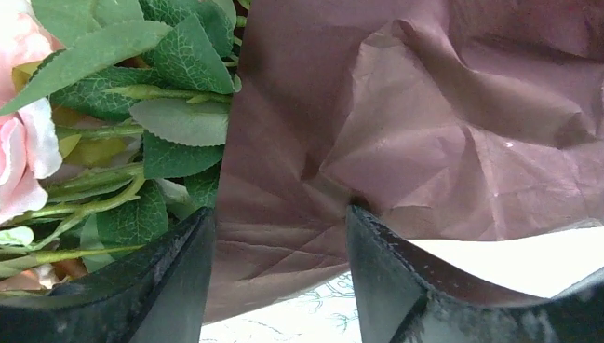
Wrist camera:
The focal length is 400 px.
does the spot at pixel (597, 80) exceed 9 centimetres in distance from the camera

Yes.

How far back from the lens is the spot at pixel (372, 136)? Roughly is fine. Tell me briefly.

It's 13 centimetres away.

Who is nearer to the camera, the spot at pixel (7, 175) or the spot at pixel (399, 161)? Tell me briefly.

The nearer one is the spot at pixel (7, 175).

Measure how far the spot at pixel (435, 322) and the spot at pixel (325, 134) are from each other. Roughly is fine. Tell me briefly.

Looks like 8 centimetres.

